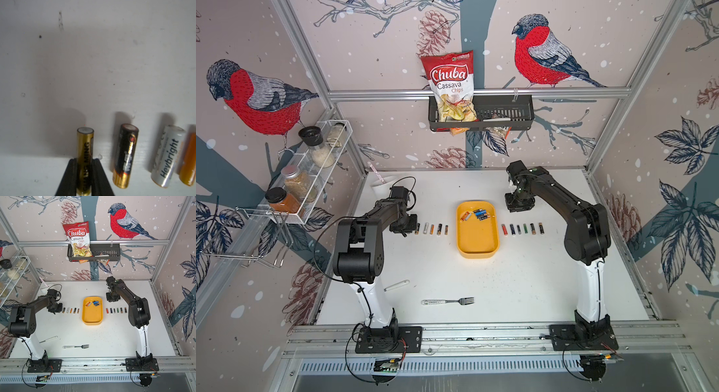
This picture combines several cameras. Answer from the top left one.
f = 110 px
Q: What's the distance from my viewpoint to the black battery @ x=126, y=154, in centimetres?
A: It's 9 centimetres away.
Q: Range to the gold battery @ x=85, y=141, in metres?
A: I'd say 0.08 metres.
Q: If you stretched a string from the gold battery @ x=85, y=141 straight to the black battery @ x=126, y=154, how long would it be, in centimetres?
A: 4 centimetres or so.
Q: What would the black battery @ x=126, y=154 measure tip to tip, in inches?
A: Somewhere around 2 inches.
